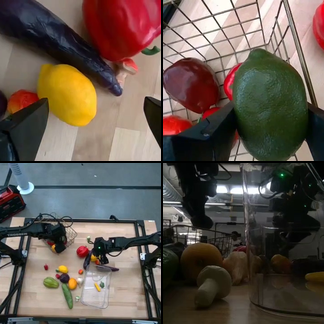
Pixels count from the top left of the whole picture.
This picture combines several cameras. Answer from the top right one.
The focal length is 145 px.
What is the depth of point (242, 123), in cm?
8.6
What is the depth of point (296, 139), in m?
0.083
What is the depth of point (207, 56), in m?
0.269
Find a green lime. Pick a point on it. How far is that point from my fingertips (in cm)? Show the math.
Where the fingertips would meet: pixel (270, 107), depth ≈ 11.0 cm
Green lime: pixel (269, 105), depth ≈ 7.9 cm
Ahead = object depth - fingertip depth = 7.9 - 11.0 = -3.1 cm
Right of the fingertips ≈ -0.4 cm
Down from the fingertips ≈ -0.6 cm
Distance = √(ahead² + right² + down²) = √((-3.1)² + (-0.4)² + (-0.6)²) = 3.2 cm
